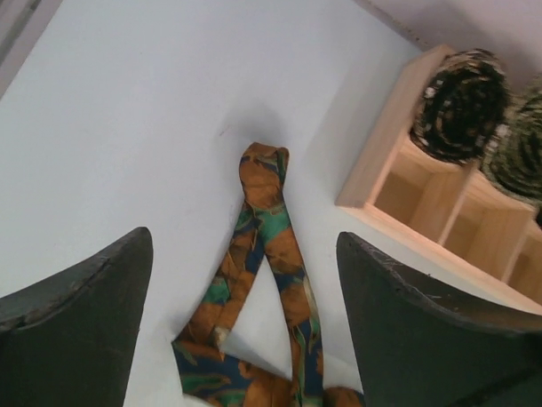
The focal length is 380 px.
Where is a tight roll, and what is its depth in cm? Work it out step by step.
Pixel: (463, 104)
Opposite edges: (428, 84), (496, 126)
Size in the image = √((496 − 428)² + (126 − 84)²) = 80 px
True size ≈ 5.8 cm
Distance from the camera = focal length × true size / size in the image = 380 × 5.8 / 80 = 27.6 cm
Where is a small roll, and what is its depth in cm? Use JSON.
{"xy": [537, 160], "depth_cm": 31.5}
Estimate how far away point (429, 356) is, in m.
0.07
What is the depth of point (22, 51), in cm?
30.7
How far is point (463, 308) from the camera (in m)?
0.07
